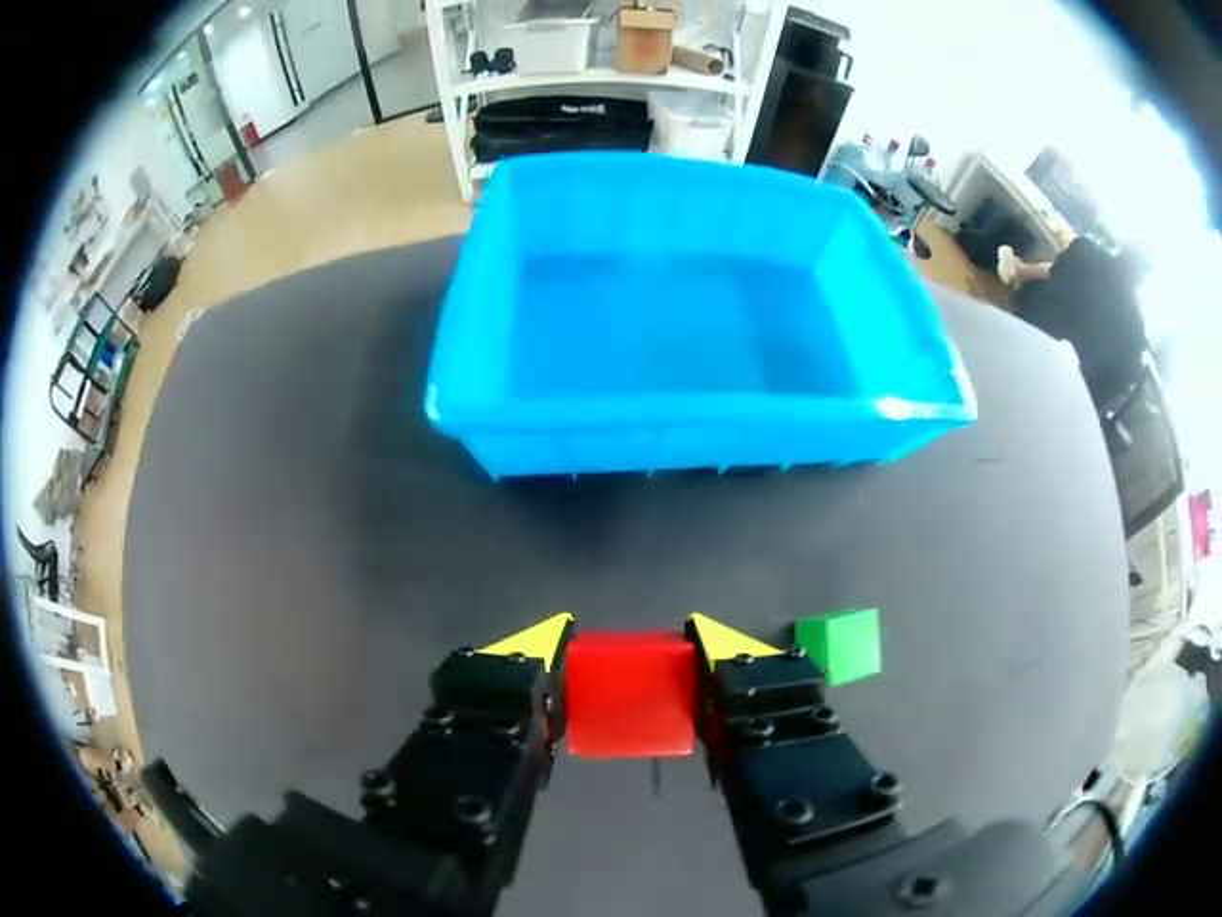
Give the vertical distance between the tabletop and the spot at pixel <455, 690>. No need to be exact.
It's 10 centimetres up.

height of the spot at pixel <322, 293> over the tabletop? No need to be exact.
Its height is 0 centimetres.

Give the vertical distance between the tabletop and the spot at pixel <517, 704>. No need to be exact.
It's 10 centimetres up.

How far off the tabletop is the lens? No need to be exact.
The camera is at 18 centimetres.

